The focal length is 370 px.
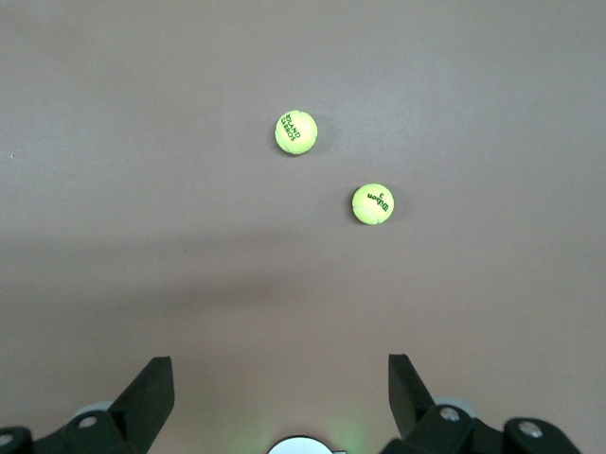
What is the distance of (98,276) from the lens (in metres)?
0.664

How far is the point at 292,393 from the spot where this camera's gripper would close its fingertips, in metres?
0.596

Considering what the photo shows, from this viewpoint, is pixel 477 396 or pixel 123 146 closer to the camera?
pixel 123 146

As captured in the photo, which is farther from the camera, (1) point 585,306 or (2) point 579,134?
(1) point 585,306

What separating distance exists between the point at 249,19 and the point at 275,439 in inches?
30.26

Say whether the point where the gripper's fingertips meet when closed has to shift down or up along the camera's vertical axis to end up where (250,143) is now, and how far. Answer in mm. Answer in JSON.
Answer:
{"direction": "up", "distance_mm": 206}

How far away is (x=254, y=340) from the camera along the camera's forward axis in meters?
0.683

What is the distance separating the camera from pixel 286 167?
24.94 inches

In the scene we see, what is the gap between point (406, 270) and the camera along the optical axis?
66.3 cm

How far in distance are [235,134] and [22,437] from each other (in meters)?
0.572

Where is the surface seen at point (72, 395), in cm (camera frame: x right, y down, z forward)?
(-45.1, 32.4, 70.2)

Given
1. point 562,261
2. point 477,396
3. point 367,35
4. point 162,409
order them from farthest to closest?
point 477,396 > point 562,261 > point 367,35 > point 162,409

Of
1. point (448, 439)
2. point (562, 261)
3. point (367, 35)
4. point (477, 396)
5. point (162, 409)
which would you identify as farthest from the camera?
point (477, 396)

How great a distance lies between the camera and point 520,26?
59.7 centimetres

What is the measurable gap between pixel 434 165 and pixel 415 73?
0.514 ft

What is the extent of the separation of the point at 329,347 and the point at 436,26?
58.9cm

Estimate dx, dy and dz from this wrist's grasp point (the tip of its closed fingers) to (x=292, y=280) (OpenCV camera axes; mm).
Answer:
(-13, 34, 502)

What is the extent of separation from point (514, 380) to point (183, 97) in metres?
0.800

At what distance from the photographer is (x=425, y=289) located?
0.668 metres

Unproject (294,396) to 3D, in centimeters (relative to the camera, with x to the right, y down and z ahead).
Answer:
(-2.2, 32.4, 70.2)

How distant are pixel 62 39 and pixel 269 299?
1.835 ft

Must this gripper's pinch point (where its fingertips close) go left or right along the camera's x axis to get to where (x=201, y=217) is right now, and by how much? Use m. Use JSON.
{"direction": "left", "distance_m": 0.173}

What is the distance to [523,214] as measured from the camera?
2.119 feet

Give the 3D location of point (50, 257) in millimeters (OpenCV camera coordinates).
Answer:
(-461, 53, 657)

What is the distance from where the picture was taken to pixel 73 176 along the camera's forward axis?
0.634 m

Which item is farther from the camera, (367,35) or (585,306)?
(585,306)

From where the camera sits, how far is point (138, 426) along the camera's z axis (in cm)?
11.9
